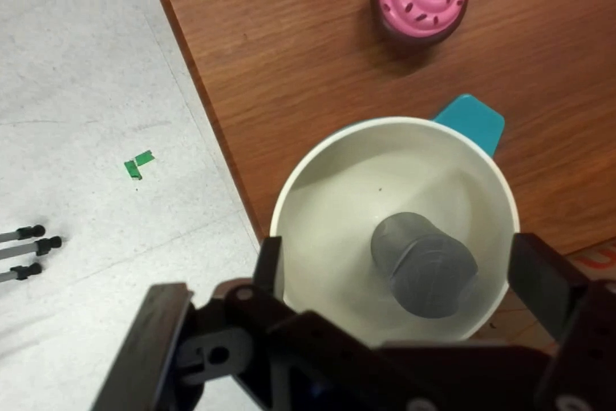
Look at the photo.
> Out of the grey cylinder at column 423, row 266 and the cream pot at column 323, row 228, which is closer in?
the grey cylinder
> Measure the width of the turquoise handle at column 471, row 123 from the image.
0.7 inches
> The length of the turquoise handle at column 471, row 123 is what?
1.2 inches
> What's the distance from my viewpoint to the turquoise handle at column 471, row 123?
7.9 inches
